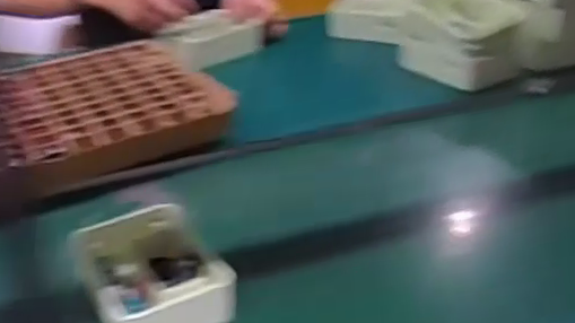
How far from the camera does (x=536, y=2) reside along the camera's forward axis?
3.435 feet

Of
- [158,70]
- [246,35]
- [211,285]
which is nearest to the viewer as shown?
[211,285]

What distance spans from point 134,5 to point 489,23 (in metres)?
0.515

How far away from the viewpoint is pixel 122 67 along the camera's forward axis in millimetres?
991

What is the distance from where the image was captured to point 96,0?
107.0cm

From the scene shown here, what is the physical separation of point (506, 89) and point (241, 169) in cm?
42.4

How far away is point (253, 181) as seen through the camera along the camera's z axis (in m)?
0.893

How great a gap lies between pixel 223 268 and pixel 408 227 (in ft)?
0.878

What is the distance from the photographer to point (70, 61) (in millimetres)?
1004

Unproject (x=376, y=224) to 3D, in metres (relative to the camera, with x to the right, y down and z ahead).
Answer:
(0.104, 0.073, 0.830)

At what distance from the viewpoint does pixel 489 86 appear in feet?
3.359

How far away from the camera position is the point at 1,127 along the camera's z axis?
0.820 m

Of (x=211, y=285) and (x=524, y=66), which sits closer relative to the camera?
(x=211, y=285)

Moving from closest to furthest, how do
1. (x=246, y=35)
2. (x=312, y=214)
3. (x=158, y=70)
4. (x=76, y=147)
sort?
(x=76, y=147), (x=312, y=214), (x=158, y=70), (x=246, y=35)

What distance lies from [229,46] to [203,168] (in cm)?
32.7

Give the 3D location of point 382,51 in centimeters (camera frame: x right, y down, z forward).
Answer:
(14.7, -17.2, 111.7)

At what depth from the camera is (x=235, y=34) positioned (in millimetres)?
1149

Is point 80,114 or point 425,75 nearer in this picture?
point 80,114

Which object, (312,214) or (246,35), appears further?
(246,35)

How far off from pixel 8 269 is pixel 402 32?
0.657 meters

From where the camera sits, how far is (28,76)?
0.966 metres

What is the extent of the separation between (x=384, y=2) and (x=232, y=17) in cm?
24.4

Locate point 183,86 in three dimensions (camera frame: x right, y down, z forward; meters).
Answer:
(-0.138, -0.100, 0.926)
